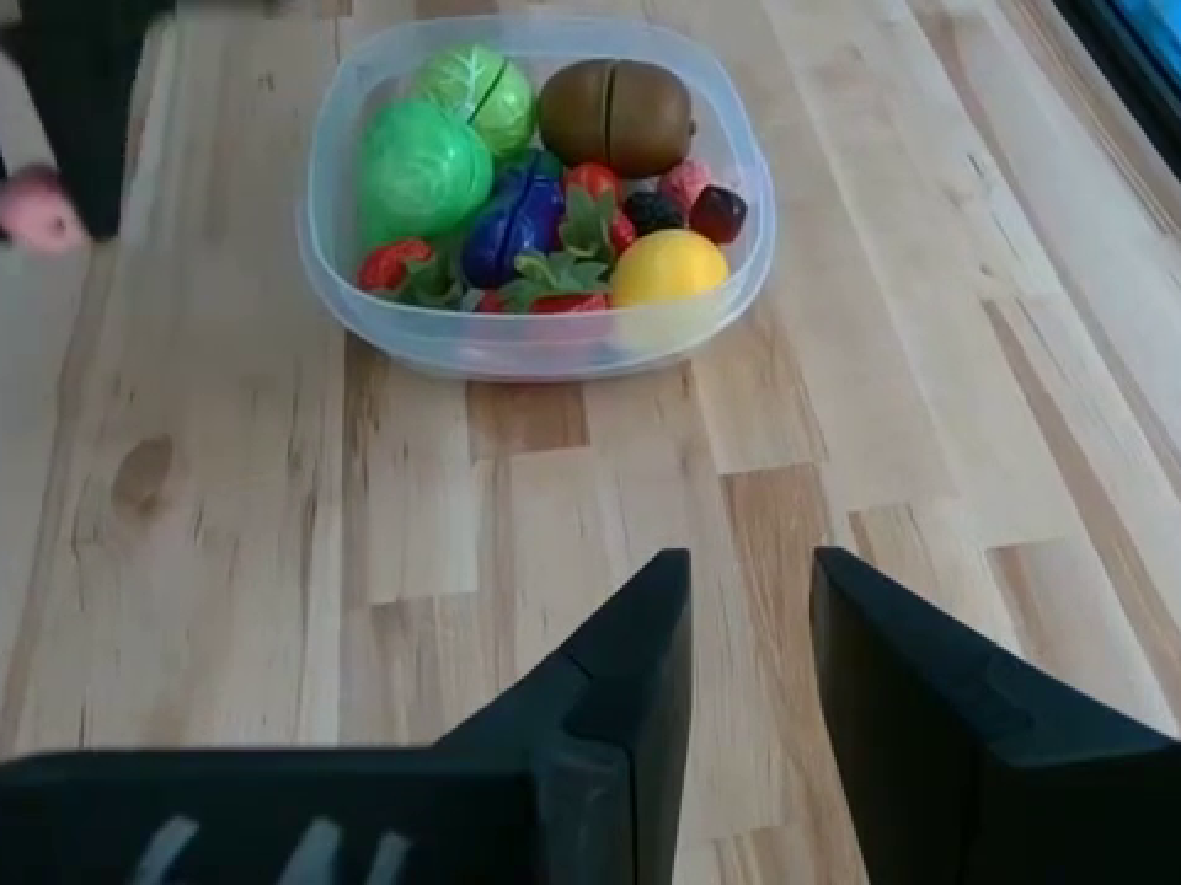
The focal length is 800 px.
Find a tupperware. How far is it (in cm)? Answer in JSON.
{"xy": [466, 345], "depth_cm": 25.4}
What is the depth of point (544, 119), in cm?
32.7
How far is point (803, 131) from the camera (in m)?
0.400
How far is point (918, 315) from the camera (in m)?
0.346
